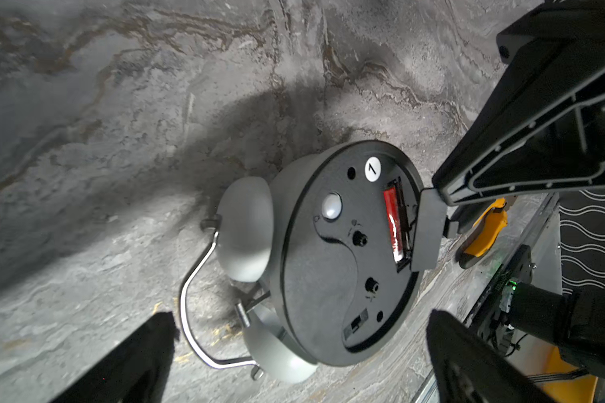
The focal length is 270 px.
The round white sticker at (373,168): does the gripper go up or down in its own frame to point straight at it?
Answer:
You'd move up.
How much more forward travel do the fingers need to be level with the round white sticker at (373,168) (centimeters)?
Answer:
Approximately 7.5 cm.
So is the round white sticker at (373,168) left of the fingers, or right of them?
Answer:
Easy: right.
